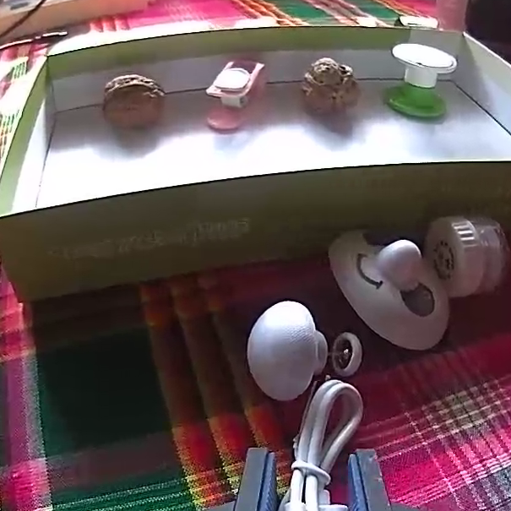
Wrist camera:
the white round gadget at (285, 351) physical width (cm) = 2
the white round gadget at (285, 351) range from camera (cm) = 13
